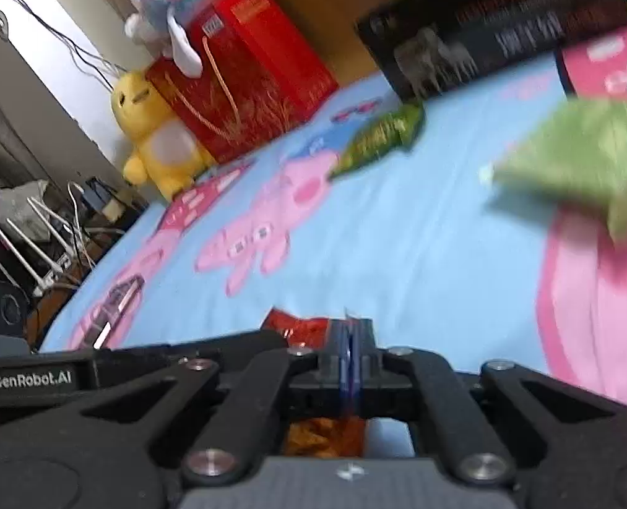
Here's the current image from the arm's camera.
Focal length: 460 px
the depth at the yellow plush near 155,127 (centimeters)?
66.6 centimeters
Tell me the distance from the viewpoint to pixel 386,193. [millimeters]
271 millimeters
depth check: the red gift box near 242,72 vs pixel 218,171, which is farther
Pixel 218,171
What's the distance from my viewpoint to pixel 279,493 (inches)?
2.0 inches
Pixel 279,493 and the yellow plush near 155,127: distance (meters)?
0.697 meters
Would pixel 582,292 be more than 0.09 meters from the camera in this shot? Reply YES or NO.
YES
